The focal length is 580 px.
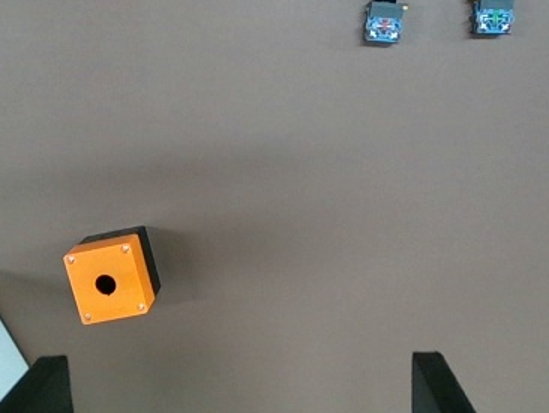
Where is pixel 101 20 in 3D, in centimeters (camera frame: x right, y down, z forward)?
(-18.1, -19.4, 59.2)

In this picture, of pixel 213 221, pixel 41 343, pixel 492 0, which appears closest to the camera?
pixel 492 0

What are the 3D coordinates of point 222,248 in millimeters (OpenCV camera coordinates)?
(-57, 45, 653)

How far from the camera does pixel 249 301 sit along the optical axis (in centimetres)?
66.9

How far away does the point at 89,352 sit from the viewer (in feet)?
2.271

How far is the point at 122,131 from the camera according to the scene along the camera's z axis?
62.2 centimetres

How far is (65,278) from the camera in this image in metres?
0.669

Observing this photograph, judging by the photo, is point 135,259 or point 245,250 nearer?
point 135,259

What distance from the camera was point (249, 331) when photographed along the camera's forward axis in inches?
26.70

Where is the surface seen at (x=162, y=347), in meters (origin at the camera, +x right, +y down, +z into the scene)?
(-0.129, 0.161, 0.688)

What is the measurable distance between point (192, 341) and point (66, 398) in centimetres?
54.2

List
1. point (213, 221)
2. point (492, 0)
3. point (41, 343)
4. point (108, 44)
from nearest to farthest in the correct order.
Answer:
point (492, 0) → point (108, 44) → point (213, 221) → point (41, 343)

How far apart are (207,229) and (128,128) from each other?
139mm

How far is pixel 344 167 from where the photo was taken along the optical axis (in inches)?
24.55

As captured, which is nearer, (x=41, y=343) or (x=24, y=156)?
(x=24, y=156)

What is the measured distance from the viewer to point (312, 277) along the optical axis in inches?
25.92

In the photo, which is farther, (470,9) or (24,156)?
(24,156)

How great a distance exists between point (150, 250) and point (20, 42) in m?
0.263

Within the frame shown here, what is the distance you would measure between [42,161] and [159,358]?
0.855ft

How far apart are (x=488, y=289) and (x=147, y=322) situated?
386 mm

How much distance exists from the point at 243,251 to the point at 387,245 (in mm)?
159

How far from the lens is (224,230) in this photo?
64.8 centimetres

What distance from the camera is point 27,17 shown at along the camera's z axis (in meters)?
0.594
